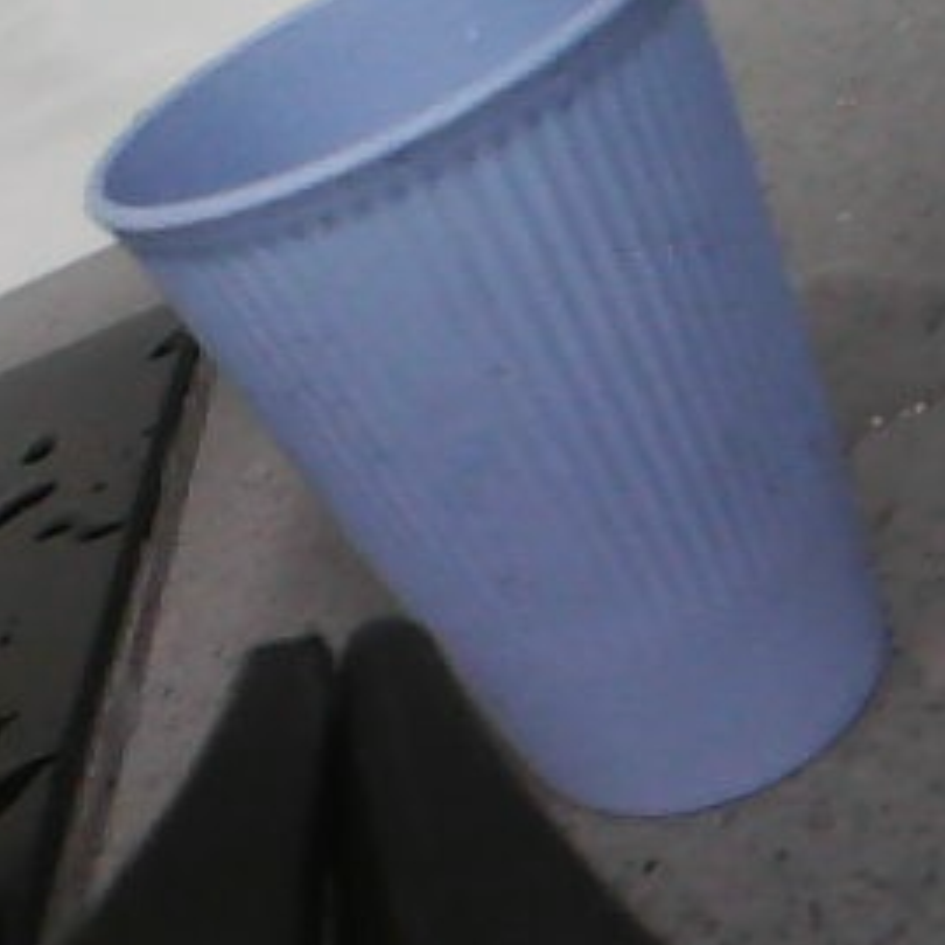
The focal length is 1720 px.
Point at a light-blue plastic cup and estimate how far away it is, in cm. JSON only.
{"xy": [453, 215], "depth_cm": 18.8}
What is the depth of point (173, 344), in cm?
46.7
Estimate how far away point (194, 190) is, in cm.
24.6
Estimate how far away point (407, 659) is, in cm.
10.8
